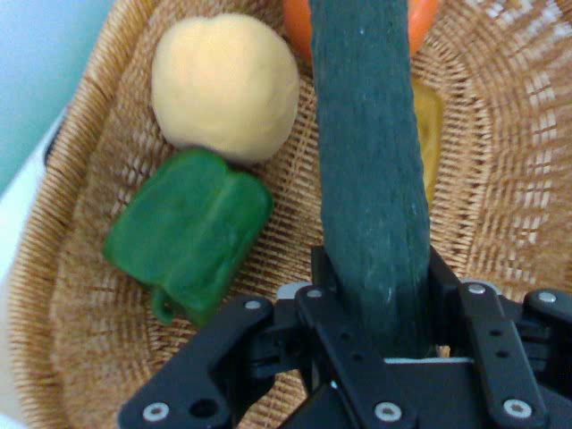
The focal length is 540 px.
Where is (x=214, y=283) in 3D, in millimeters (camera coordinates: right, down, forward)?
(-35, 34, 261)

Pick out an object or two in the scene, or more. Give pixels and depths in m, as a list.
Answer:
- orange persimmon (298, 22): 0.290 m
- green pepper (193, 231): 0.261 m
- brownish-yellow fruit (428, 134): 0.275 m
- long dark green cucumber (371, 162): 0.165 m
- pale yellow round fruit (222, 86): 0.265 m
- wicker basket (71, 295): 0.281 m

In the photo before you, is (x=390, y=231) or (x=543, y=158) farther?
(x=543, y=158)

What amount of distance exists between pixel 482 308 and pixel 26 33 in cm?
36.3

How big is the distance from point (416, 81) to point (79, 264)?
20.4 cm

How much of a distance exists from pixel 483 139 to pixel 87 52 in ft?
0.874

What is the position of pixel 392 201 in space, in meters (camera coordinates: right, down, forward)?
(0.032, -0.004, 0.163)

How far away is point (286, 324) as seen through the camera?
14.2 centimetres

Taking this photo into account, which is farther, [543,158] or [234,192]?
[543,158]

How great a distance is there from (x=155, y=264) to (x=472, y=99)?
0.713 ft

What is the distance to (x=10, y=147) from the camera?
358 millimetres

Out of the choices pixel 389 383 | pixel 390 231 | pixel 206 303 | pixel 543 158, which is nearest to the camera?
pixel 389 383

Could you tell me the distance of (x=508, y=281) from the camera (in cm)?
30.4

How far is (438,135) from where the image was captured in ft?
0.917

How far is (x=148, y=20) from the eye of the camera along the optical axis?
0.966 feet

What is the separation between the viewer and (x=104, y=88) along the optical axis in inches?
10.87

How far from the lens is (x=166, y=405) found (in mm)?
103

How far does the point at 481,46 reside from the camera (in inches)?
13.17
